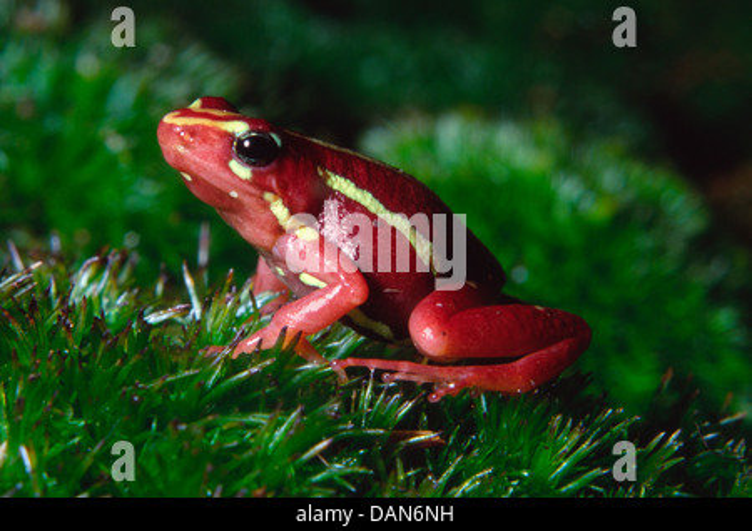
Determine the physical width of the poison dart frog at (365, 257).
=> About 1.1 centimetres.
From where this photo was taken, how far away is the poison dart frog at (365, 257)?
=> About 5.7 centimetres.
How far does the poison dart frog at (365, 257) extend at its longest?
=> About 2.5 centimetres.
